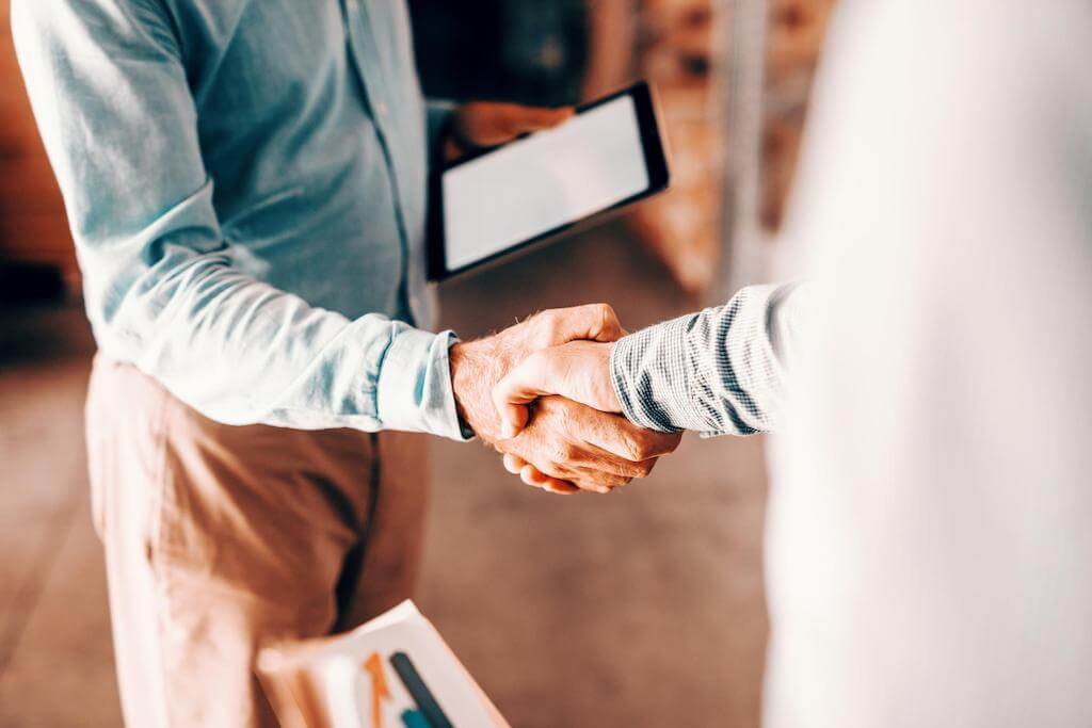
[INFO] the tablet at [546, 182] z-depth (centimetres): 107.2
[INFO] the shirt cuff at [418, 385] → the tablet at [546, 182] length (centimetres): 34.2
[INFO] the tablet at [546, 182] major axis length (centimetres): 25.4
